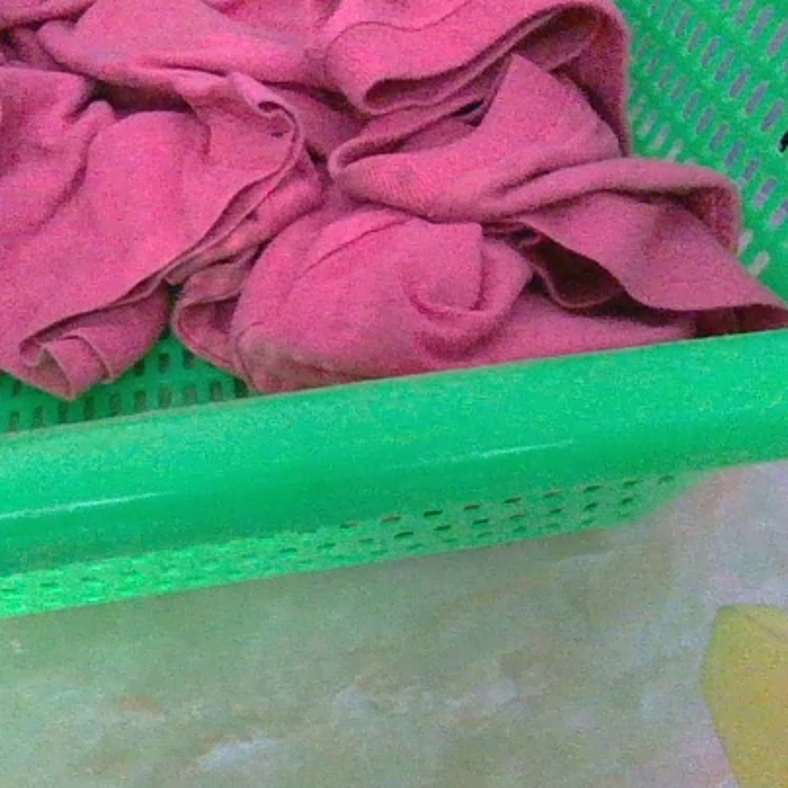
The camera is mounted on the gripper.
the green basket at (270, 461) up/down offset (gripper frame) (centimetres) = up 2.9
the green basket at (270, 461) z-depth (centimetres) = 7.9
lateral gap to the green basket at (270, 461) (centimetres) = left 0.6
